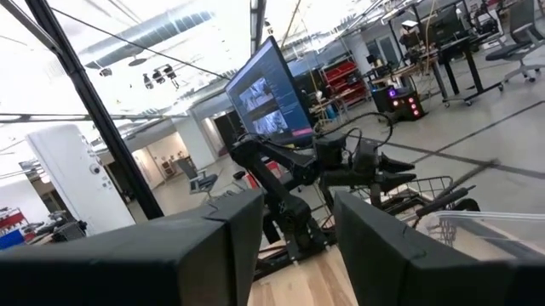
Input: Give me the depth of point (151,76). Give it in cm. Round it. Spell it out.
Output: Four hundred eighty centimetres
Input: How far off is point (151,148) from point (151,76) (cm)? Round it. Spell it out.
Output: One hundred twenty-seven centimetres
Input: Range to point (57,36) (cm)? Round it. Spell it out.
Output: Sixty-nine centimetres
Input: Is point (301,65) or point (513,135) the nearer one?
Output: Point (513,135)
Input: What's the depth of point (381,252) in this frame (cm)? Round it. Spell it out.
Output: Seven centimetres
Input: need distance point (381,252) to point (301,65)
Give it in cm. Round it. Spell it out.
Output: Five hundred fifty-one centimetres
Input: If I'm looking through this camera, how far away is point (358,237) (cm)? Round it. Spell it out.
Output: Eight centimetres
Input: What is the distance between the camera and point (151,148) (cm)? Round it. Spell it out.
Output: Five hundred four centimetres
